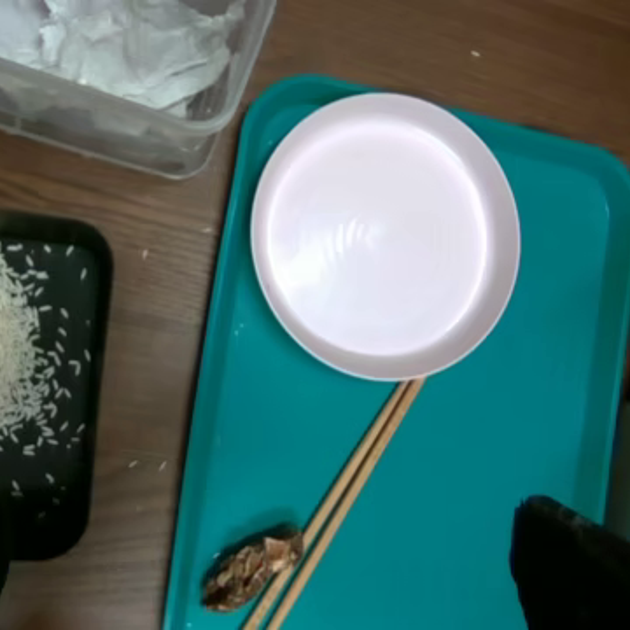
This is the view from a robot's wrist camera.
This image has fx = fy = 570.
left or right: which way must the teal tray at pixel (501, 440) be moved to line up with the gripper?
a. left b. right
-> a. left
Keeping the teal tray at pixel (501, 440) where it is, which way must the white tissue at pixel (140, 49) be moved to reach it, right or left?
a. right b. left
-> a. right
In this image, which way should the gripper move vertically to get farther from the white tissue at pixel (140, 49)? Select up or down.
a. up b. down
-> b. down
